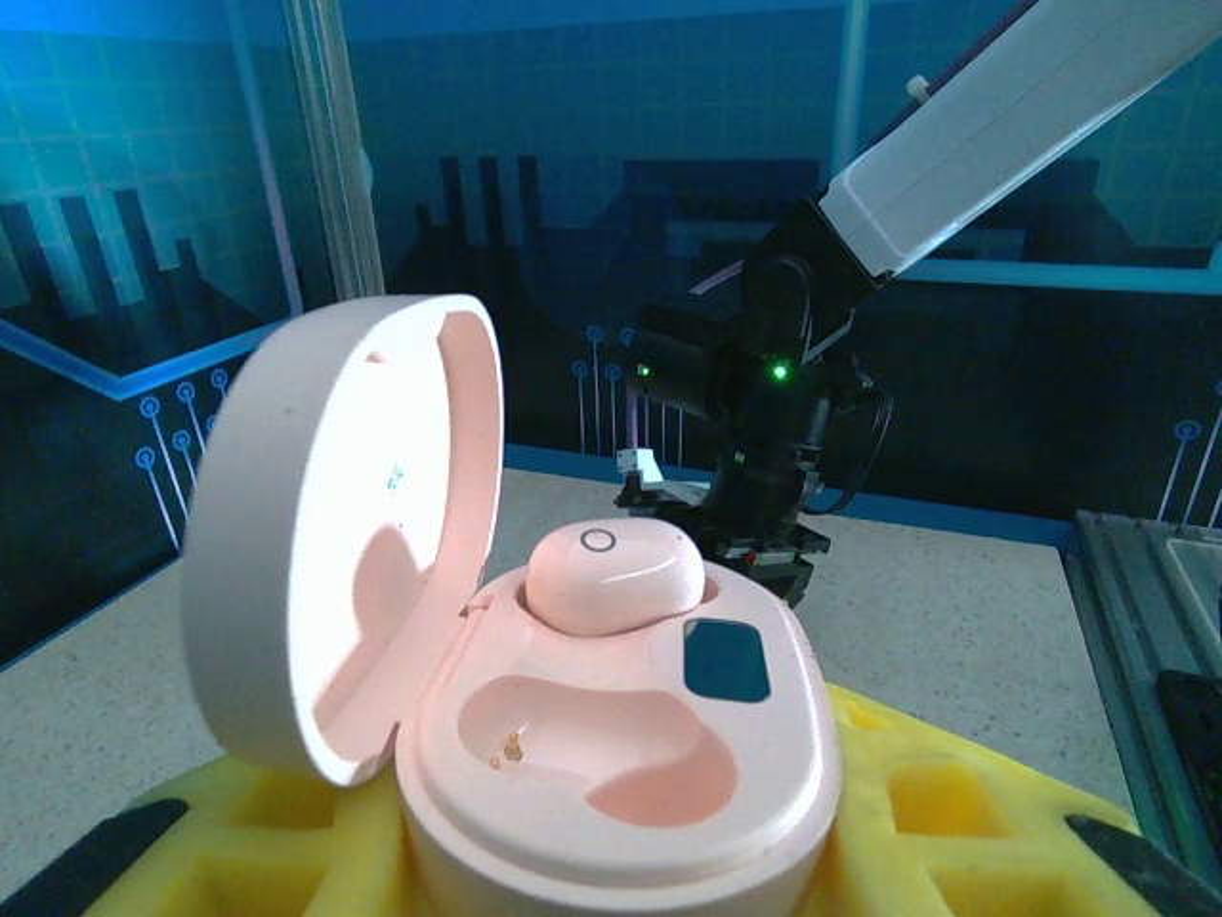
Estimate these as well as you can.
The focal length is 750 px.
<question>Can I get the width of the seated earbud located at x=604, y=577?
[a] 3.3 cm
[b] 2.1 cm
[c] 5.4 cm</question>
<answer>b</answer>
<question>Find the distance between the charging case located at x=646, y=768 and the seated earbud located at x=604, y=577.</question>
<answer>2.2 cm.</answer>
